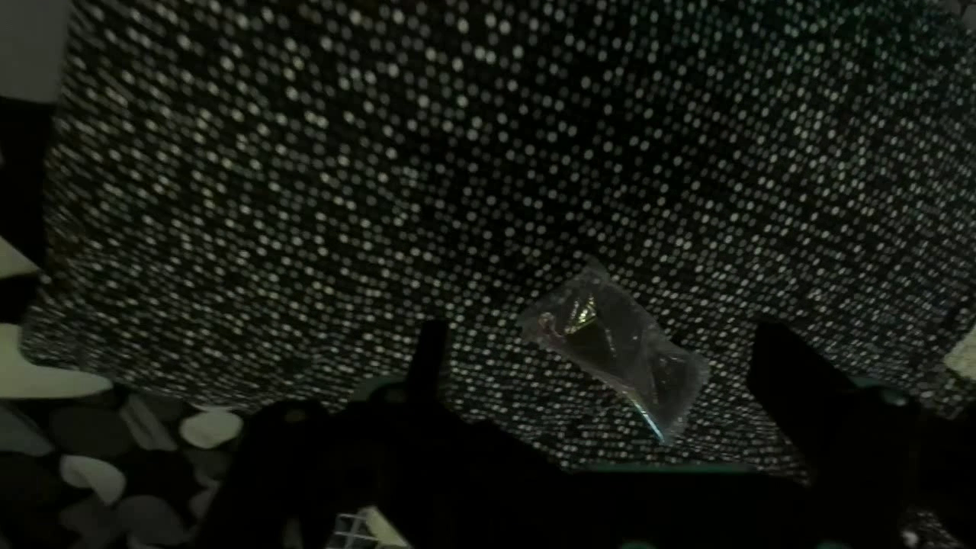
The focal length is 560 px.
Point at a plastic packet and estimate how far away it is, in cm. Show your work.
Location: (588, 321)
Edges: (597, 378), (646, 312)
Apparent size = sqrt((646 - 597)**2 + (378 - 312)**2) = 82 px
Real size ~ 5.2 cm
Distance from the camera = focal length * real size / apparent size = 560 * 5.2 / 82 = 35.5 cm
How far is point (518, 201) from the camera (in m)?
0.279
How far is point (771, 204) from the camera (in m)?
0.311
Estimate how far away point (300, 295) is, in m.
0.296
